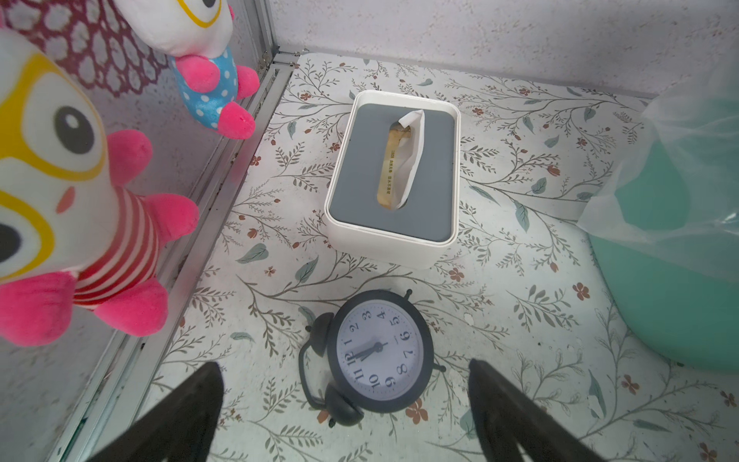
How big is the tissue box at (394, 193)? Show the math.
True span ≈ 18.1 cm
Endpoints: (383, 260), (412, 96)
Span in the image = √((412 - 383)² + (260 - 96)²) = 167 px
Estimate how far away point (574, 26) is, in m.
0.38
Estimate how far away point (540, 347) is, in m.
0.23
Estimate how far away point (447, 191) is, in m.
0.24
